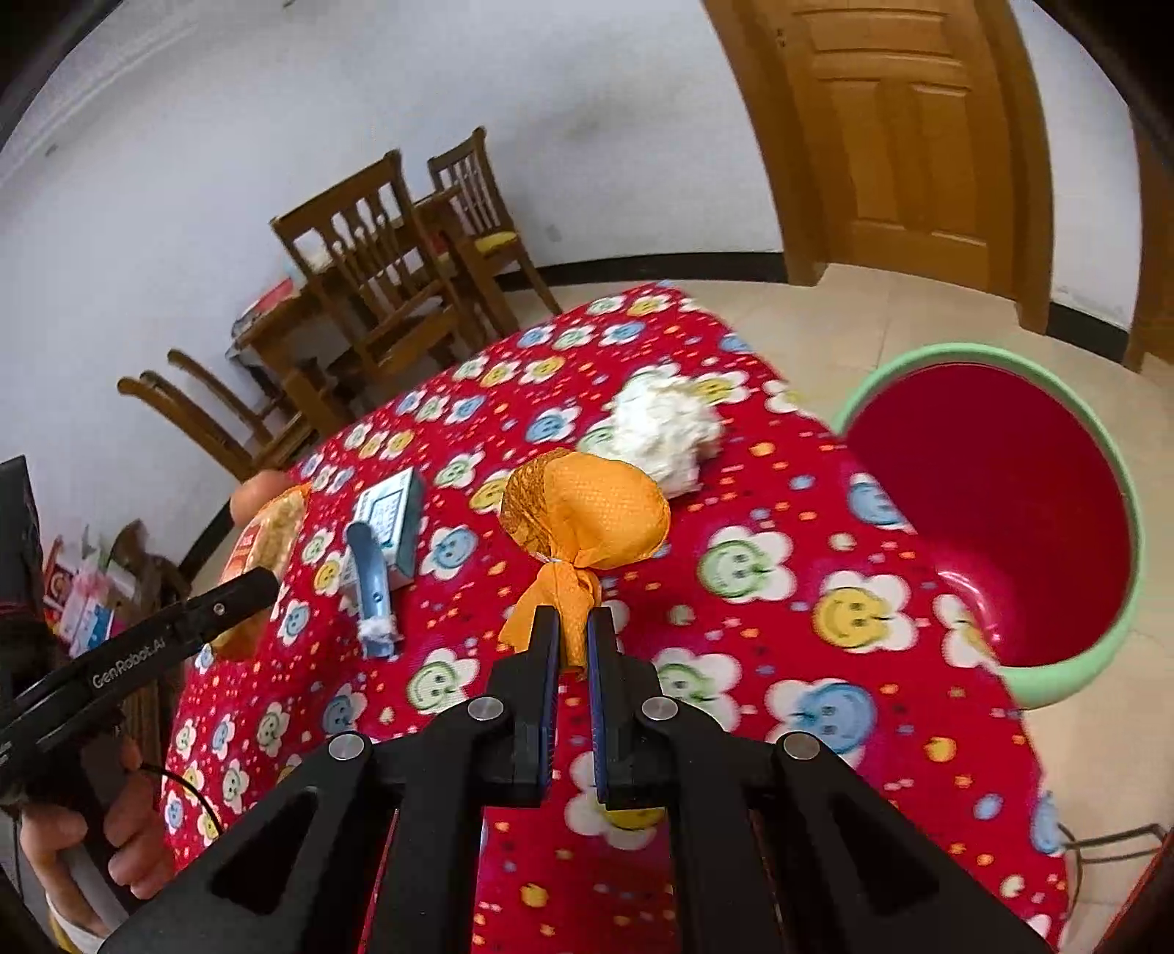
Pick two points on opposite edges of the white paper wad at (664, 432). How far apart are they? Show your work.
Real size ~ 5.3 cm
Edge pixels: (613, 407), (713, 456)
Apparent size = sqrt((713 - 613)**2 + (456 - 407)**2) = 111 px
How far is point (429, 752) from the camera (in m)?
0.064
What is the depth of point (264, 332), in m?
0.922
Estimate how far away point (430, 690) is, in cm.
19.4
